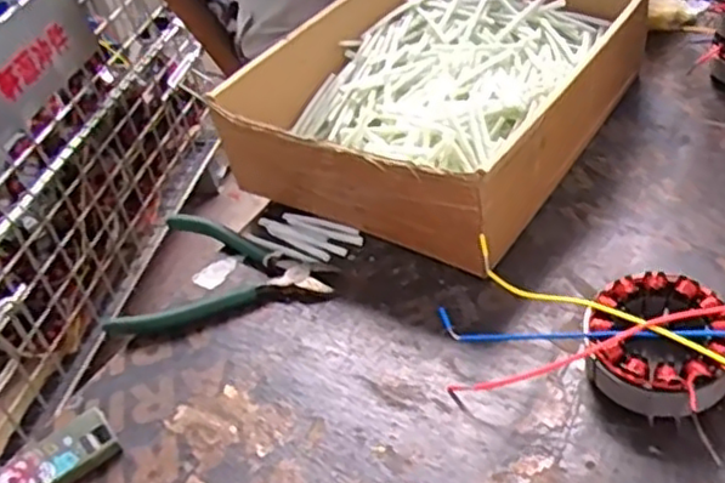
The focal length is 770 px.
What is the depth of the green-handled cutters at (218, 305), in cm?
55.5
